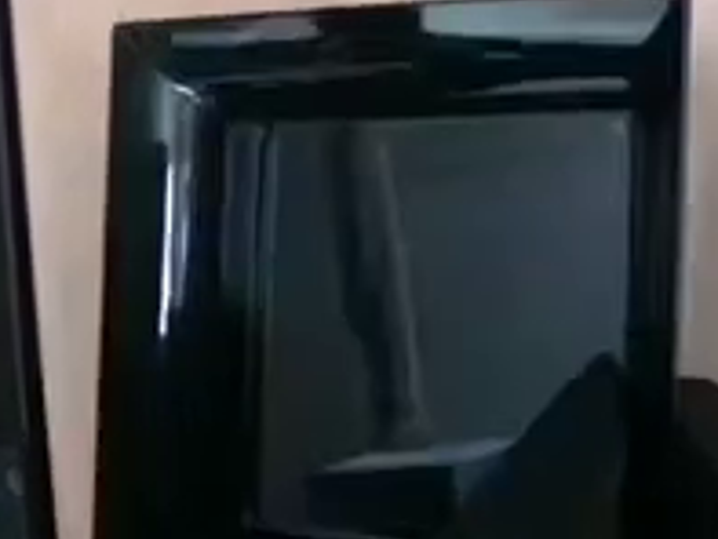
Is the square glossy black mini plate at pixel (x=395, y=293) more distant from the camera than 30 centimetres?
[A] Yes
[B] No
Answer: [B]
Estimate, in the real 3D scene, the distance from the square glossy black mini plate at pixel (x=395, y=293) to point (x=63, y=78).
[A] 6.0 centimetres
[B] 3.3 centimetres
Answer: [A]
Report the depth value at point (x=654, y=158).
[A] 2.6 centimetres
[B] 9.9 centimetres
[C] 1.3 centimetres
[D] 5.1 centimetres
Answer: [B]
How do point (x=530, y=526) and point (x=657, y=49) compare, which is closer to the camera?
[A] point (x=530, y=526)
[B] point (x=657, y=49)
Answer: [A]
